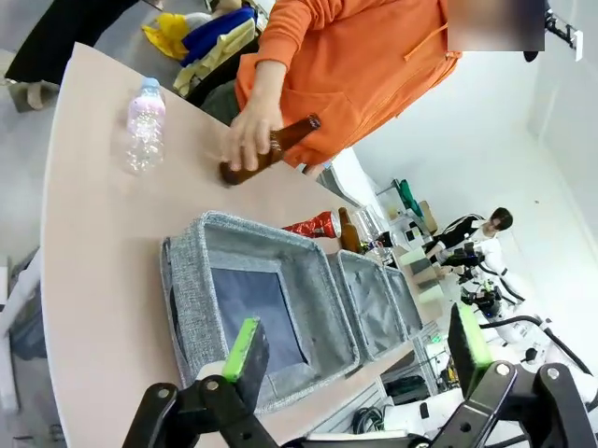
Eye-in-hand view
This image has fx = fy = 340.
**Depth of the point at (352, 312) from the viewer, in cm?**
57.8 cm

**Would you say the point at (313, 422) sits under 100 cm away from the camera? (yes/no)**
yes

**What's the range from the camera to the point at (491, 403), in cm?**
7.1 cm

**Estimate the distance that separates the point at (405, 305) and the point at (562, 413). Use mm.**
1101 mm

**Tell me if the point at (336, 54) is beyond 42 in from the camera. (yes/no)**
no

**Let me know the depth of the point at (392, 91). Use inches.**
31.6 in

